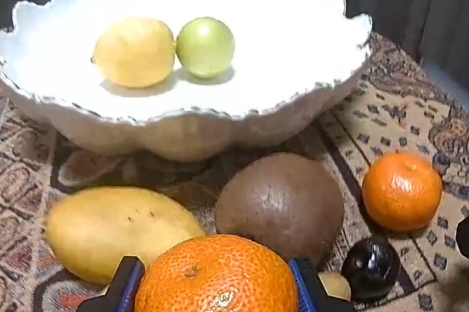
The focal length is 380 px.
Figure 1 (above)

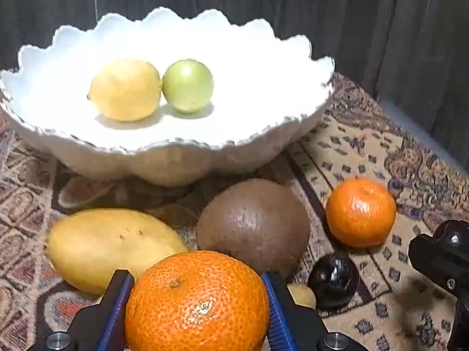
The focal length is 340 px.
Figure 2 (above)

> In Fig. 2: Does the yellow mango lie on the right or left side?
Left
